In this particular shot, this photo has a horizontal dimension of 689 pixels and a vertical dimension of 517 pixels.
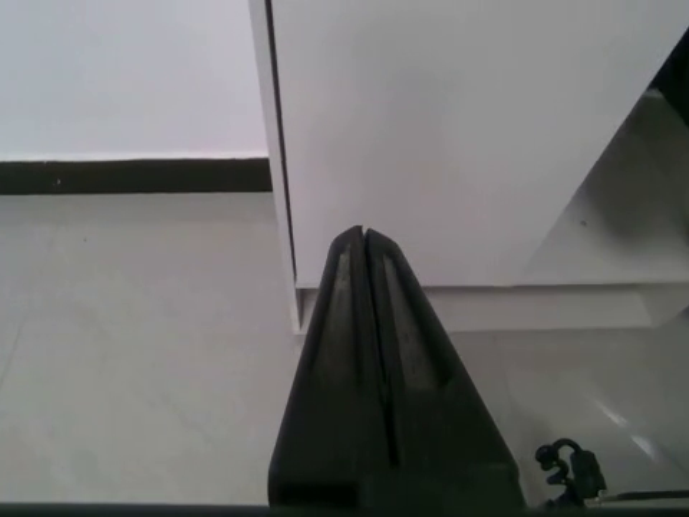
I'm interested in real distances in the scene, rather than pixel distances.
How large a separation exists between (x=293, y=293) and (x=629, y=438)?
18.64 inches

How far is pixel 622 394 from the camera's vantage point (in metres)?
0.648

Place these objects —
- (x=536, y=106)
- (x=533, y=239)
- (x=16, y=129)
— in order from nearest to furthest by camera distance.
1. (x=536, y=106)
2. (x=533, y=239)
3. (x=16, y=129)

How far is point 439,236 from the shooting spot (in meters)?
0.474

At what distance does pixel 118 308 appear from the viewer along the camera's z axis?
2.185 feet

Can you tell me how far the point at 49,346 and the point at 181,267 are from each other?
209 millimetres

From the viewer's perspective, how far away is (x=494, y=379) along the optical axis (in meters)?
0.648

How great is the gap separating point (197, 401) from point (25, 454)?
21.5 centimetres

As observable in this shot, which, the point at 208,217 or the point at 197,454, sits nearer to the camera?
the point at 197,454

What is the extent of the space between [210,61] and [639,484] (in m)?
0.761

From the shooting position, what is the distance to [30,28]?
0.559m

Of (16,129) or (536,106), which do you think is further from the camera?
(16,129)

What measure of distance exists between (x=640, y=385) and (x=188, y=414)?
612 millimetres

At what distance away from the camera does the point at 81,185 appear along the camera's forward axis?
2.459 ft

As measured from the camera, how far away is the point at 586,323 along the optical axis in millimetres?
689

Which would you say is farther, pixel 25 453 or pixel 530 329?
pixel 530 329

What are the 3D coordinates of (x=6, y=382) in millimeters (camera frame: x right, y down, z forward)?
(-453, 166, 600)

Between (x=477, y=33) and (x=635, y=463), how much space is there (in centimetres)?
57.1

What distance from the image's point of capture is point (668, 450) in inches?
24.04

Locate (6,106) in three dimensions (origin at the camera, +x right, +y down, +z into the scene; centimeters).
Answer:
(-47.9, -21.4, 63.9)

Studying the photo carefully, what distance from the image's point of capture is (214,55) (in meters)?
0.601

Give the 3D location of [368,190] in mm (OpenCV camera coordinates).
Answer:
(19, -60, 415)

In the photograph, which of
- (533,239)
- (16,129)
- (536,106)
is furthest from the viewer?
(16,129)
